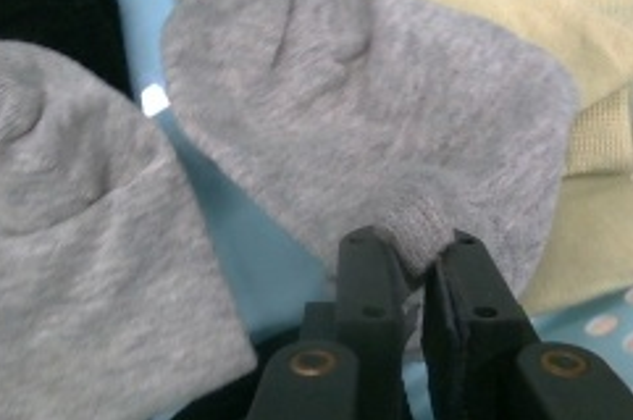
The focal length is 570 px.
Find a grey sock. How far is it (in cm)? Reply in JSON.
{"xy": [292, 74], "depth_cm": 12.6}
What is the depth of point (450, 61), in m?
0.128
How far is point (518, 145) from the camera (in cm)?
12.5
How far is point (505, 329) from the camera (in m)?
0.078
